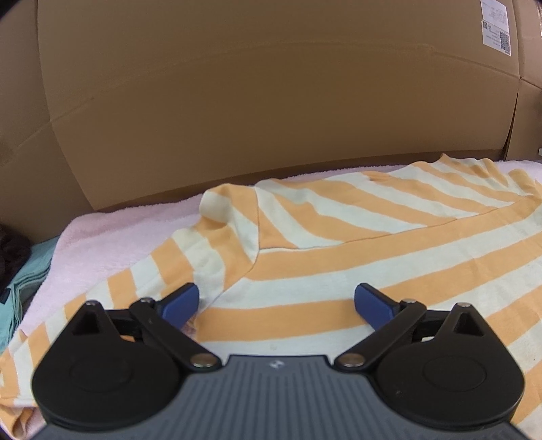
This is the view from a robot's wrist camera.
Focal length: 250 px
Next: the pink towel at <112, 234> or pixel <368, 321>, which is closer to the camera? pixel <368, 321>
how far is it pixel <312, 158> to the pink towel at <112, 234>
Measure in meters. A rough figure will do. 0.26
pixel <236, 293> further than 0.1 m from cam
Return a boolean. True
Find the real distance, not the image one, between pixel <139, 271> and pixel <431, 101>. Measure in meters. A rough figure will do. 0.37
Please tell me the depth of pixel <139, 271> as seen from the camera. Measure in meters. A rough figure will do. 0.20
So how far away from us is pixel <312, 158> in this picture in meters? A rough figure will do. 0.28
